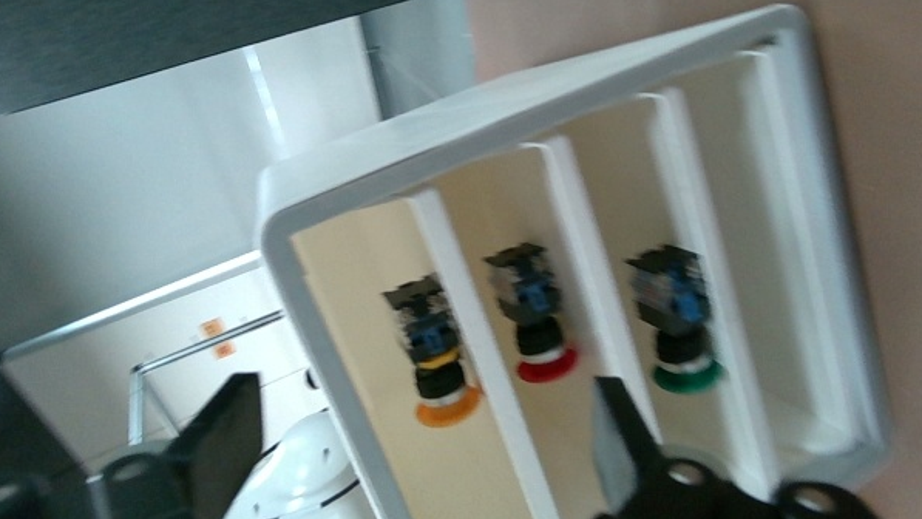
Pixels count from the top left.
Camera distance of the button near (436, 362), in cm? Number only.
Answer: 32.1
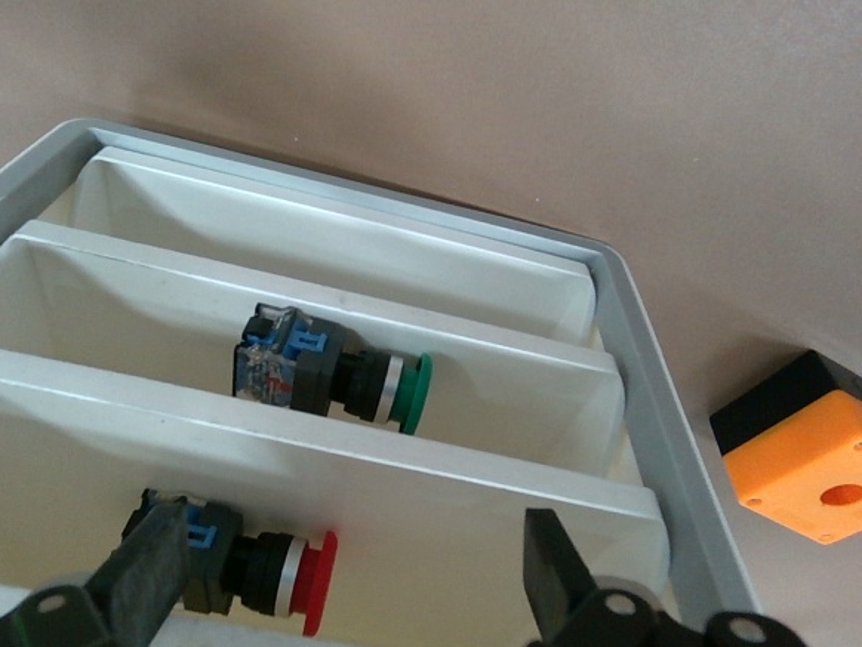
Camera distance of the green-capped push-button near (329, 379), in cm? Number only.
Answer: 22.6
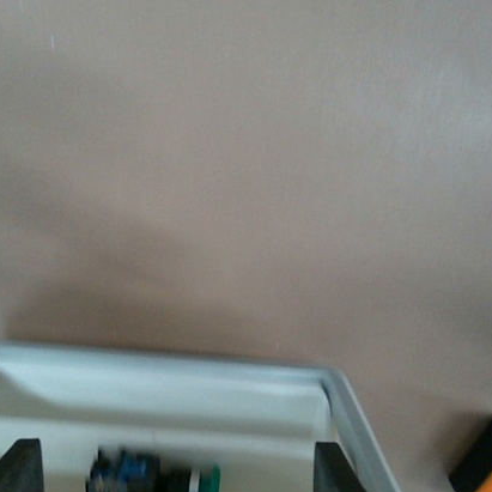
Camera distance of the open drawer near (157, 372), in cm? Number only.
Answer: 34.4
